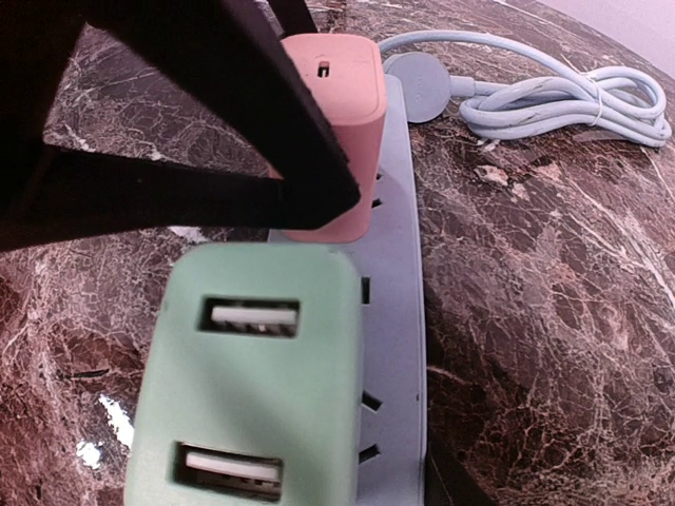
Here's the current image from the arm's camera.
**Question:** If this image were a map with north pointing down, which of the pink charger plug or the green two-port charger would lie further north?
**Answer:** The green two-port charger.

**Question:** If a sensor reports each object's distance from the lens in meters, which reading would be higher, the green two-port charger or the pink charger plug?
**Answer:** The pink charger plug.

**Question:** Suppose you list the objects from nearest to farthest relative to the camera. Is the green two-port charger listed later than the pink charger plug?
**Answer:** No.

